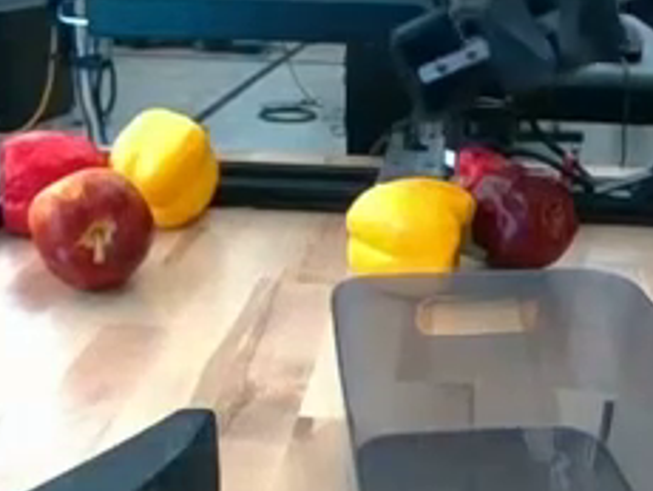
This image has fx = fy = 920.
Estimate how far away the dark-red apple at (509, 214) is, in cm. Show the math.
Real span ~ 6.8 cm
Edge pixels: (474, 217), (573, 211)
Span in the image = sqrt((573 - 474)**2 + (217 - 211)**2) = 99 px
Distance from the camera = focal length * real span / span in the image = 920 * 6.8 / 99 = 63.2 cm
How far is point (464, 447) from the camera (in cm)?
43.7
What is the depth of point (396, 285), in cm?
41.6
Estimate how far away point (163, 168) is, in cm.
68.8
